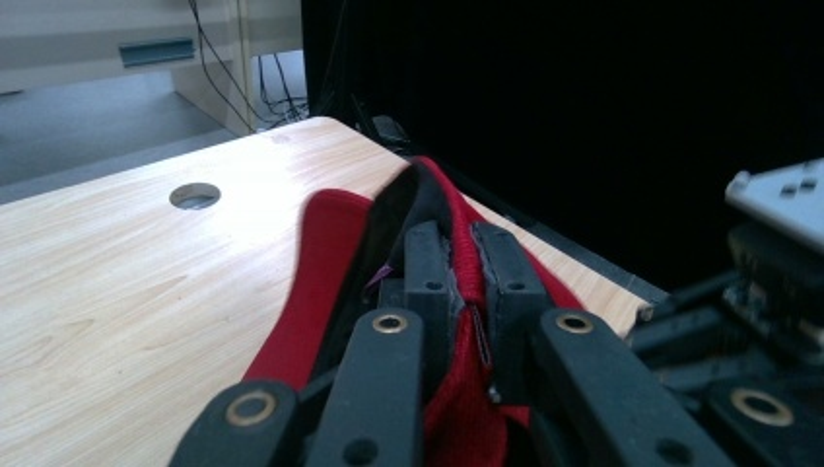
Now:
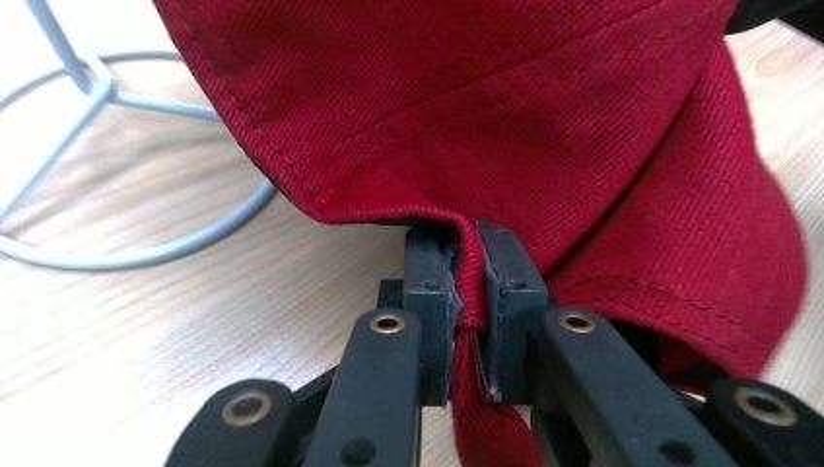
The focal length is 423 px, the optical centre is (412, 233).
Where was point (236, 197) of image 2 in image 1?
out of view
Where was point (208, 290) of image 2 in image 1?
out of view
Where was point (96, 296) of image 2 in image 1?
out of view
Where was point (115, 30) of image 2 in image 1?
out of view
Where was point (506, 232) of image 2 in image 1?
moved
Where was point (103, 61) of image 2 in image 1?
out of view
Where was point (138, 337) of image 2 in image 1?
out of view
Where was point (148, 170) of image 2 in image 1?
out of view
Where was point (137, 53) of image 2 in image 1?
out of view
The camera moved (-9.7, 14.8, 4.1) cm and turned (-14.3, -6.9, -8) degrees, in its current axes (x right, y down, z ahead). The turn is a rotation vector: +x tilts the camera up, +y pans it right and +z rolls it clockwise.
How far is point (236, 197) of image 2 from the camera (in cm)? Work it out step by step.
Match in image 1: out of view, so can't triangulate
Depth by eye ~ 18.8 cm
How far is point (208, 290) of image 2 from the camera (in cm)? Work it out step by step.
Match in image 1: out of view, so can't triangulate
Depth by eye ~ 16.2 cm
